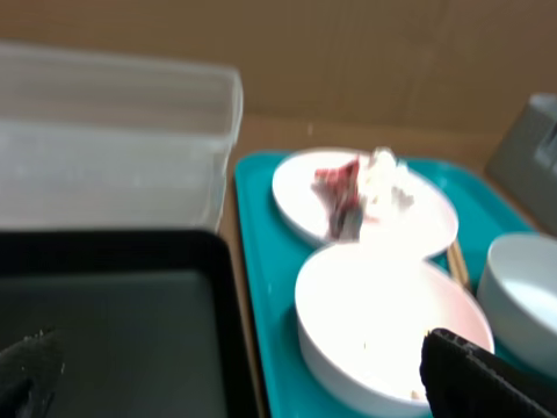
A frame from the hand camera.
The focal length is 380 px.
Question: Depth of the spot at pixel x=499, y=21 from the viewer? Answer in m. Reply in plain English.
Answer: The camera sees the spot at pixel x=499, y=21 at a depth of 0.565 metres.

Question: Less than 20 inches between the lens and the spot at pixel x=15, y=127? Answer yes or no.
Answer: Yes.

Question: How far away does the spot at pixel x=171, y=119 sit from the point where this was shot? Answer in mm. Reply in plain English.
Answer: From the viewpoint of this photo, the spot at pixel x=171, y=119 is 439 millimetres away.

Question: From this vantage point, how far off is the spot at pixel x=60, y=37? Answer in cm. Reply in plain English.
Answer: The spot at pixel x=60, y=37 appears at a camera distance of 48.5 centimetres.

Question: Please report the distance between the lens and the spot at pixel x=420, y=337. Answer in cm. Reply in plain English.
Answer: The range from the camera to the spot at pixel x=420, y=337 is 26.8 centimetres.

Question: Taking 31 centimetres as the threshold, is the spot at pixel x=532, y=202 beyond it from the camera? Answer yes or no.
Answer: Yes.

